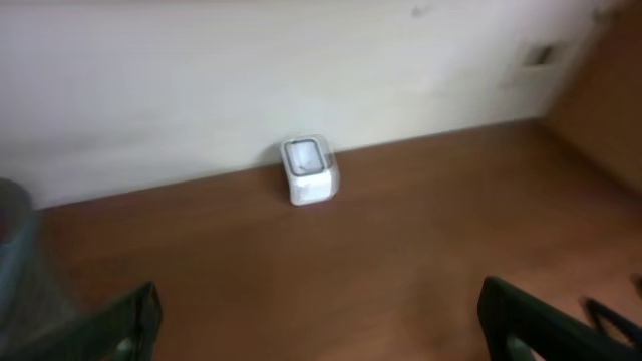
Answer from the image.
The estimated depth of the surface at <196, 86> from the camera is 0.57 metres.
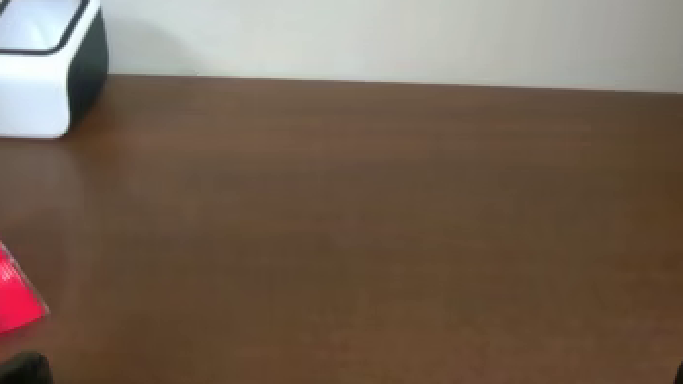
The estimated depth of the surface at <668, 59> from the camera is 0.61 metres.
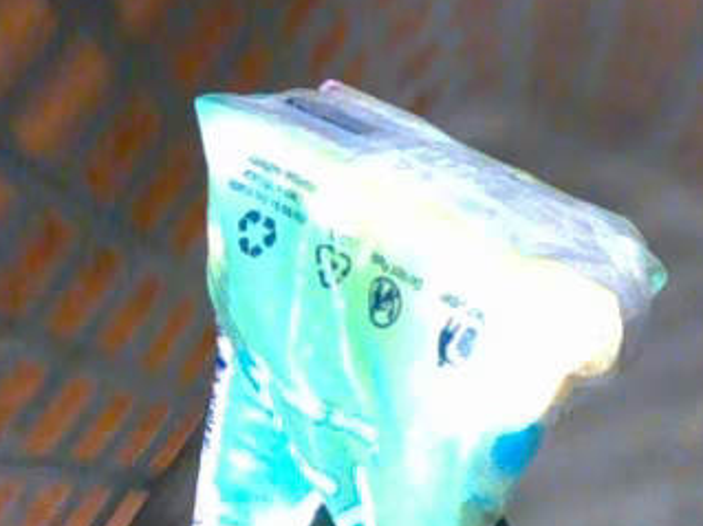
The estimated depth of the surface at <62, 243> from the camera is 0.19 metres.
